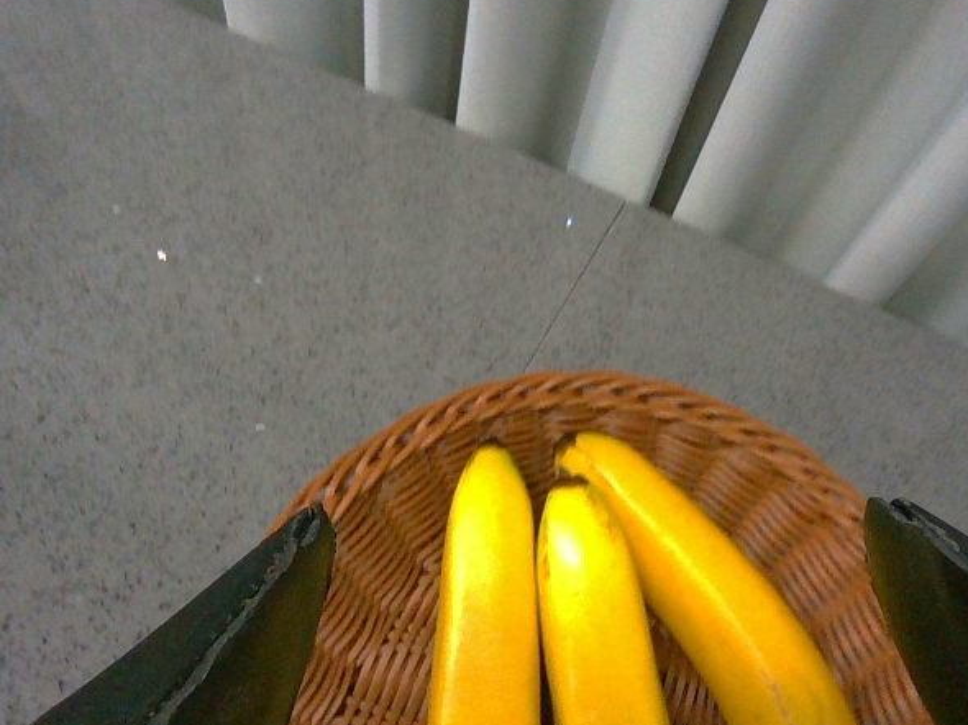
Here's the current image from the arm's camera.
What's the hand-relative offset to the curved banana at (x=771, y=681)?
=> It needs 7.8 centimeters right, 13.7 centimeters down and 6.8 centimeters forward.
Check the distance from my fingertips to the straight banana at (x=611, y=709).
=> About 12.3 centimeters straight-line.
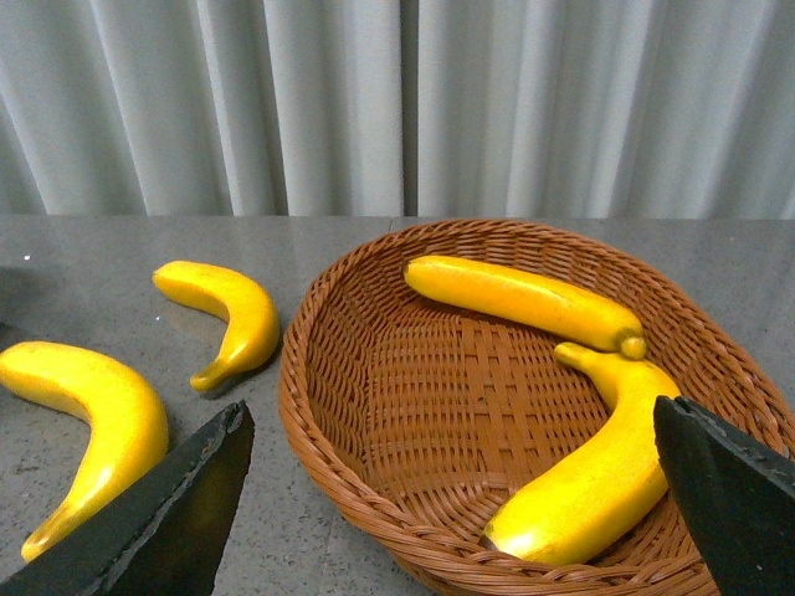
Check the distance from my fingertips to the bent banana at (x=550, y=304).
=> About 28.1 centimeters straight-line.
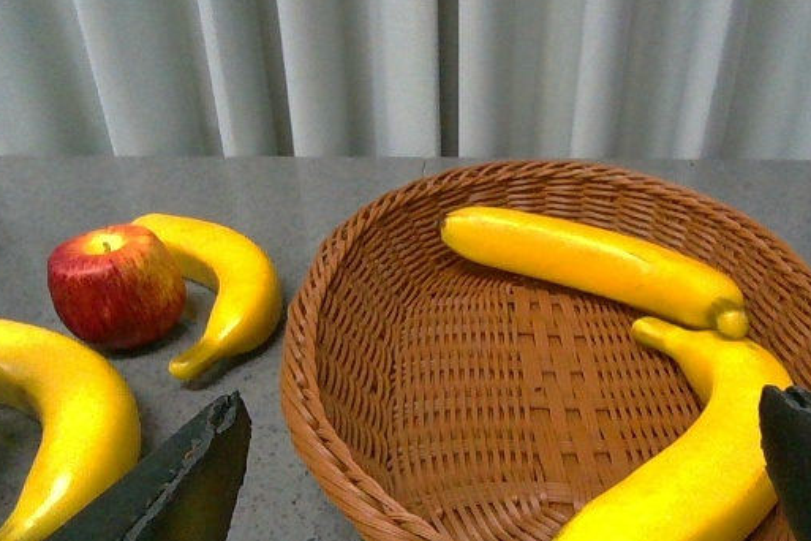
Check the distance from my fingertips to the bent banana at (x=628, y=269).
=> About 28.1 centimeters straight-line.
